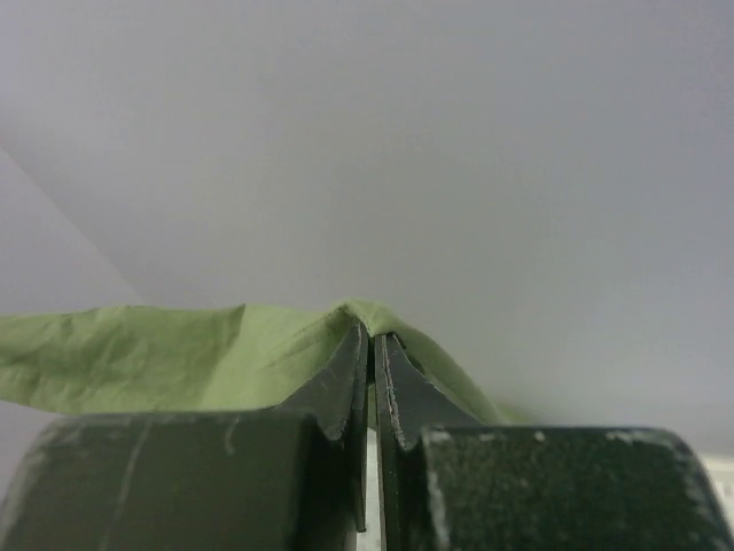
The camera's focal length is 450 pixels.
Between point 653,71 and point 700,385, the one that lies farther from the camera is point 700,385.
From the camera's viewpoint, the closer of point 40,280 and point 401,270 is point 401,270.
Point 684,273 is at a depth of 42.1 centimetres.
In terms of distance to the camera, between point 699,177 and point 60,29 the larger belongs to point 60,29.
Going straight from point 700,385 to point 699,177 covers 26.3 centimetres.
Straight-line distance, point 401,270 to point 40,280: 62.2 centimetres.
